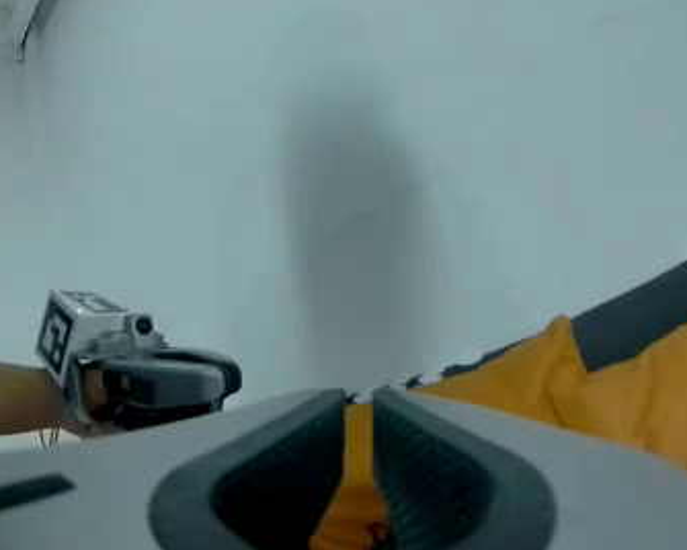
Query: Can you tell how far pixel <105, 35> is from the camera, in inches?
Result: 27.7 inches or so.
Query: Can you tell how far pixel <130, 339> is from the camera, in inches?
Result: 9.8 inches or so.
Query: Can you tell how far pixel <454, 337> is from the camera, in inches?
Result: 19.1 inches or so.
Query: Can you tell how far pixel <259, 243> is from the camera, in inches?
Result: 23.5 inches or so.
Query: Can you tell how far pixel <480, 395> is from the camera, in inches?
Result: 13.9 inches or so.
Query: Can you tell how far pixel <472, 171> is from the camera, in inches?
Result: 16.4 inches or so.
